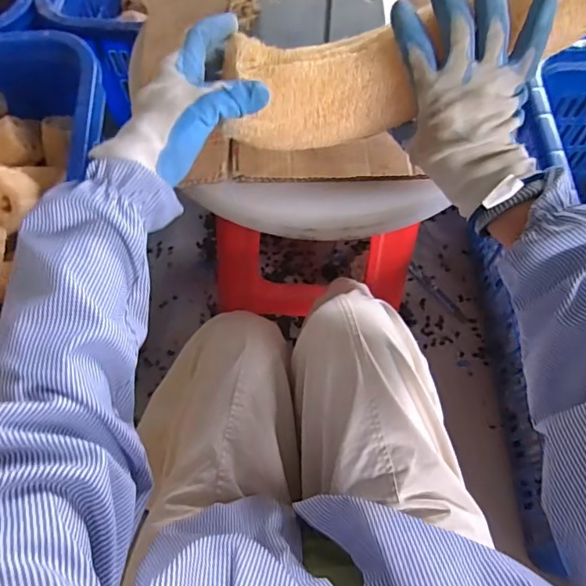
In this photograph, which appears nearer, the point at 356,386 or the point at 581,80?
the point at 356,386

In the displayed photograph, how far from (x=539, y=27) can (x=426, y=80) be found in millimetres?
83

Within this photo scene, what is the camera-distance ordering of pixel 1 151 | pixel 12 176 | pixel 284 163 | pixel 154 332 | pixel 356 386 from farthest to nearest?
pixel 154 332
pixel 1 151
pixel 12 176
pixel 284 163
pixel 356 386

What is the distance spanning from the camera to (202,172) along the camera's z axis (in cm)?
52.2

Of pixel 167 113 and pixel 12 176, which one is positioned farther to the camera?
pixel 12 176

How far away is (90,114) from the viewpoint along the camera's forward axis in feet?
2.361

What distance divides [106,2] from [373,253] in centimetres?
78.1

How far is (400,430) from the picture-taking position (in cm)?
44.1

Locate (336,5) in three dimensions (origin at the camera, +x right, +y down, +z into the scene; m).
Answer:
(0.050, -0.346, 0.618)

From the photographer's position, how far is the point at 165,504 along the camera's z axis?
1.490 feet

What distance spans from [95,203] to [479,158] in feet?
0.988

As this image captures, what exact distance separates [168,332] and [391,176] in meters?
0.630

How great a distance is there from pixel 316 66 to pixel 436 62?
0.099 m

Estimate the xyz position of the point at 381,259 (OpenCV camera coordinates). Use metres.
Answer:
(0.132, -0.048, 0.746)

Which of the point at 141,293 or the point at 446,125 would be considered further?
the point at 446,125

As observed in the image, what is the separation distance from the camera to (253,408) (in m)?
0.500

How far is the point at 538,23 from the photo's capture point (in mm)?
380

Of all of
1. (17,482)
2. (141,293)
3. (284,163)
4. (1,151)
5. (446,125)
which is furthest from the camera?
(1,151)

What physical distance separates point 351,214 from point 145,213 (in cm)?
23.2

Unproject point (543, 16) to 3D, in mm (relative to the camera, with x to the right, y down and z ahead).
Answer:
(182, -200, 378)

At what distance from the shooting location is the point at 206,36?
437 millimetres

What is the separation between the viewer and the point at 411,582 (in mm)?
269

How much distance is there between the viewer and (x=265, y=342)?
0.531 m
